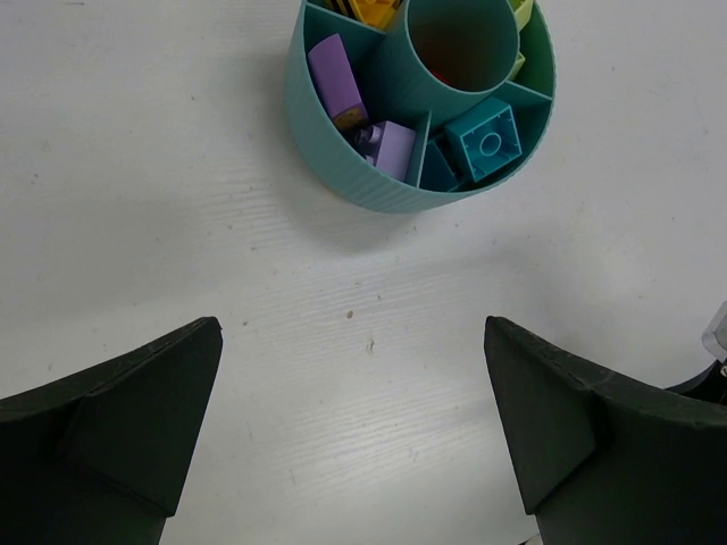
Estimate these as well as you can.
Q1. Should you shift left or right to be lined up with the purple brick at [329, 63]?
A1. left

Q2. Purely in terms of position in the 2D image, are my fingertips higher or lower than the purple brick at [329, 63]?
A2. lower

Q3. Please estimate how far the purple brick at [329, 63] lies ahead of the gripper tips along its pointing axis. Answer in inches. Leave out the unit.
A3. 4.8

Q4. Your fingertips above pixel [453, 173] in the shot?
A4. no

